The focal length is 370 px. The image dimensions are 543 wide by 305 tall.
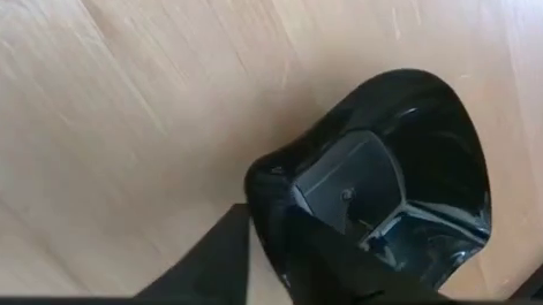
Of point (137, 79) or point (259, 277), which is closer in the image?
point (137, 79)

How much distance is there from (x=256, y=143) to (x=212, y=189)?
0.02 metres

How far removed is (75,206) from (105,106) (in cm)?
2.8

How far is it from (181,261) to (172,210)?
1.65 inches

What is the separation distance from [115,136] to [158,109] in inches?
0.54

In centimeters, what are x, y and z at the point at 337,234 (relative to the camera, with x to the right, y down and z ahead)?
(1.4, 1.8, 8.5)

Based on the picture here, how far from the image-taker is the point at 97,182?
0.318 feet

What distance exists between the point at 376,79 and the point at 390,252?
5.2cm

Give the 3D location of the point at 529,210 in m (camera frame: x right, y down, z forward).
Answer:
(0.124, 0.028, 0.193)

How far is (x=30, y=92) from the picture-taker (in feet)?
0.28

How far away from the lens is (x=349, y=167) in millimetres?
107

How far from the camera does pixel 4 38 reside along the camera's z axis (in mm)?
82

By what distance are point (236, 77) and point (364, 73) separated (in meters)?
0.05

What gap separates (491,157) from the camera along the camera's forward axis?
17.2 cm

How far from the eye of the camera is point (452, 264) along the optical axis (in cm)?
13.0

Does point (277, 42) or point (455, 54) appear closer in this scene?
point (277, 42)

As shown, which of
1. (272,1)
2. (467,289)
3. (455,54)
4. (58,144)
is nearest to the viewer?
(58,144)

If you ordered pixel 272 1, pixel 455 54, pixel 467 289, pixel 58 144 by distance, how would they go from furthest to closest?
pixel 467 289 > pixel 455 54 > pixel 272 1 > pixel 58 144

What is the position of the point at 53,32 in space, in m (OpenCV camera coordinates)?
(-0.053, -0.029, 0.087)

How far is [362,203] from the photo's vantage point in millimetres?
111

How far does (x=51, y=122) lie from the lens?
0.09 m

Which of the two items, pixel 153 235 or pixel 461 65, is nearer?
pixel 153 235

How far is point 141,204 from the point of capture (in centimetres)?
10.3
